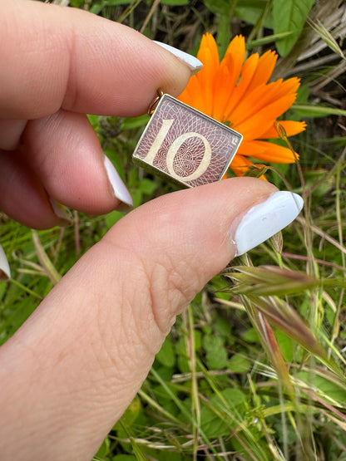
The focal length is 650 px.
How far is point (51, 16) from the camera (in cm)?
14.0
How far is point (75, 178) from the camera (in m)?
0.162
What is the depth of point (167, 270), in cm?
13.0
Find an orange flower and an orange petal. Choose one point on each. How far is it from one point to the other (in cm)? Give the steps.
Orange flower: at (244, 100), depth ≈ 16.2 cm
Orange petal: at (265, 100), depth ≈ 15.9 cm
Gap in the image plane ≈ 0.5 cm
Depth gap = 16.2 - 15.9 = 0.3 cm
Distance = √(gap in the image plane² + depth gap²) = √(0.5² + 0.3²) = 0.6 cm
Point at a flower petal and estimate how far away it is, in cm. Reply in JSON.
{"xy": [228, 76], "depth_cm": 15.8}
